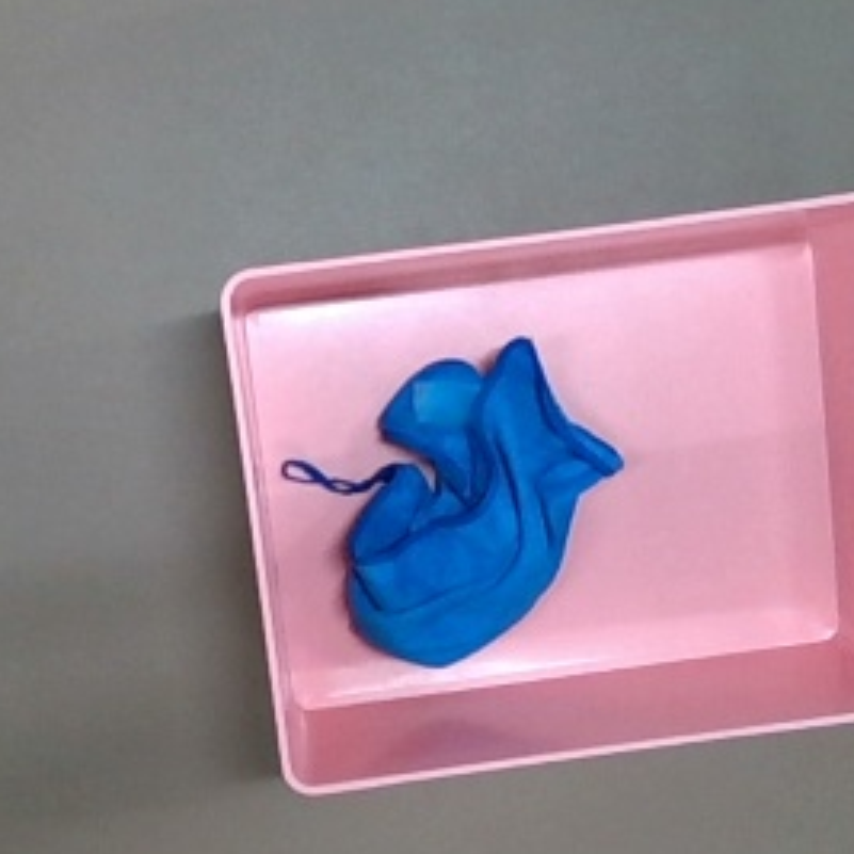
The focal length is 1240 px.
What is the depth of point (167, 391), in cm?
65.1
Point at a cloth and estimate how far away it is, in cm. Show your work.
Position in the image: (465, 522)
Opposite edges: (347, 582), (578, 421)
Apparent span = sqrt((578 - 347)**2 + (582 - 421)**2) = 282 px
Actual span ~ 14.5 cm
Depth = focal length * actual span / apparent span = 1240 * 14.5 / 282 = 63.8 cm
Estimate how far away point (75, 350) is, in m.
0.647
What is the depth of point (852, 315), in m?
0.619
